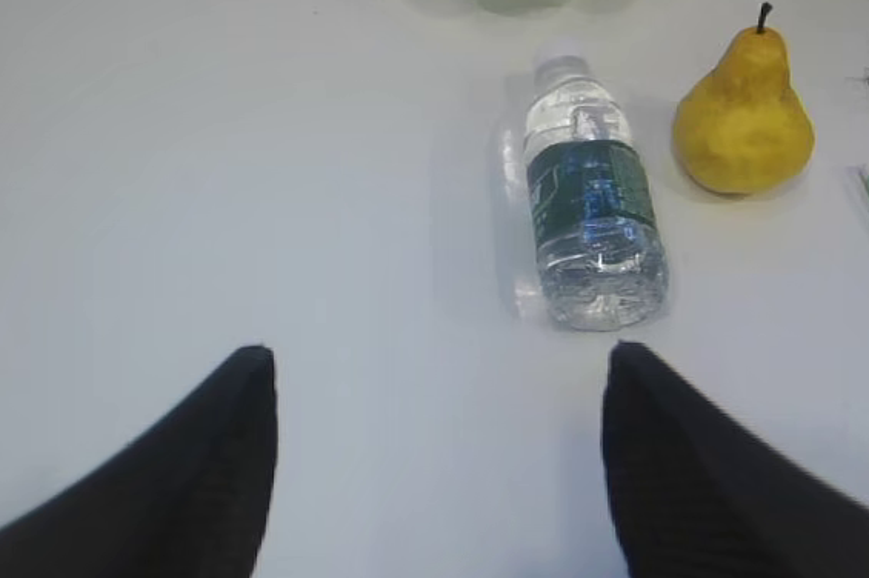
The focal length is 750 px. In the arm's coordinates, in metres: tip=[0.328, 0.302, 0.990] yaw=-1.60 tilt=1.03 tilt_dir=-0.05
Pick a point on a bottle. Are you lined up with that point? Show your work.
Bottle: at (592, 209)
Where the gripper would land, going straight down: below the picture
Offset right in the picture ≈ 0.081 m
Offset up in the picture ≈ 0.167 m
Picture right, in the arm's axes = (cos(yaw), sin(yaw)) = (cos(-1.60), sin(-1.60)) = (-0.029, -1.000)
Picture up, in the arm's axes = (-sin(yaw), cos(yaw)) = (1.000, -0.029)
Move = offset right × picture right + offset up × picture up = 0.081 × (-0.029, -1.000) + 0.167 × (1.000, -0.029) = (0.165, -0.086) m
Target = tip + move = (0.328, 0.302) + (0.165, -0.086) = (0.493, 0.216) m
Length of the move = √(0.165² + (-0.086)²) = 0.186 m
Lined up (within 0.02 m)? 0.186 ≥ 0.02, so no
